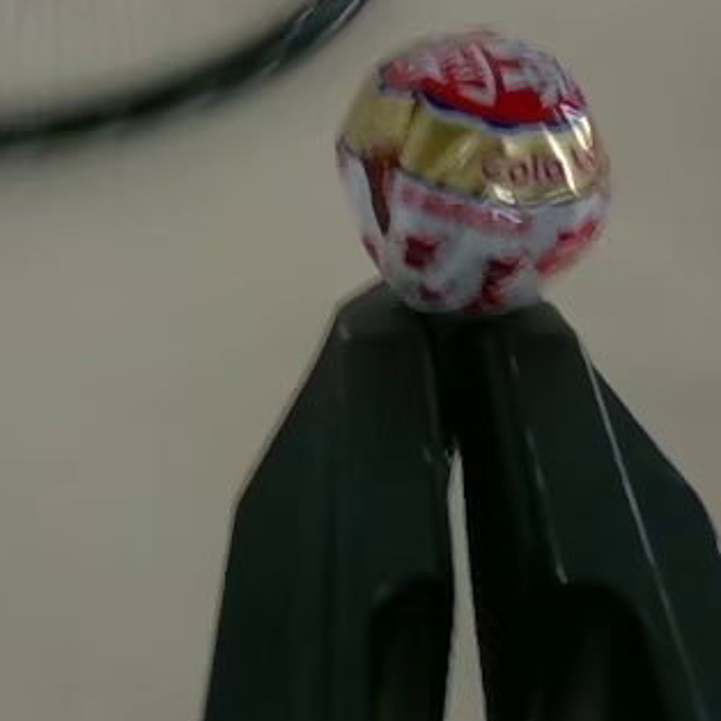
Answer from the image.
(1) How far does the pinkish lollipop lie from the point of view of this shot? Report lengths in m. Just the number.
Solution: 0.076
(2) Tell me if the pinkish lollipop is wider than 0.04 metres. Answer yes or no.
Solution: no
